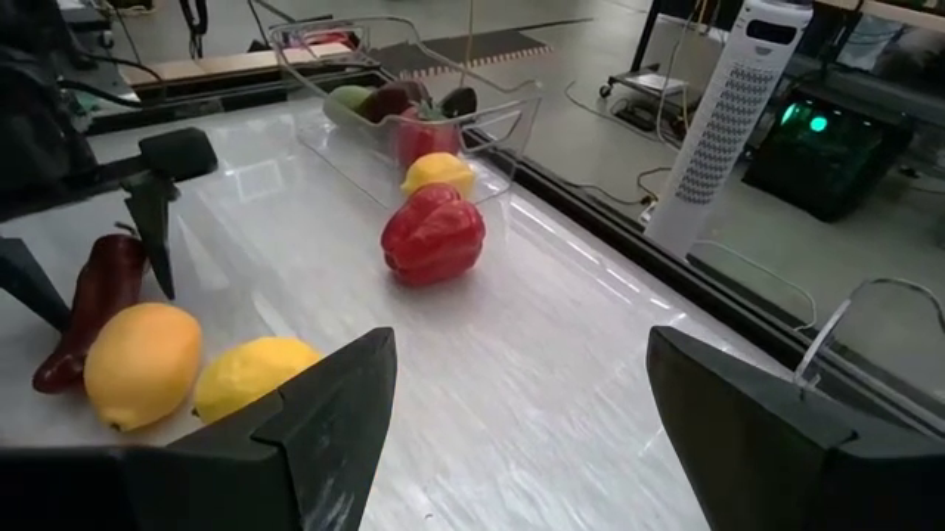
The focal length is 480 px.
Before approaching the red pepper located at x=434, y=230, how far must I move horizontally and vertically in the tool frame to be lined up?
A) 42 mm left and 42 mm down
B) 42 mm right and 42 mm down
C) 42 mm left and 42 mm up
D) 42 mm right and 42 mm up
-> A
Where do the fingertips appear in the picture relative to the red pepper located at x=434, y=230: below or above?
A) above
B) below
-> B
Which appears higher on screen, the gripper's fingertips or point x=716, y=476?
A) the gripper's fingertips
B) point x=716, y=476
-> A
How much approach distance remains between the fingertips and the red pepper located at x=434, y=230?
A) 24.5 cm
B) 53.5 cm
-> A
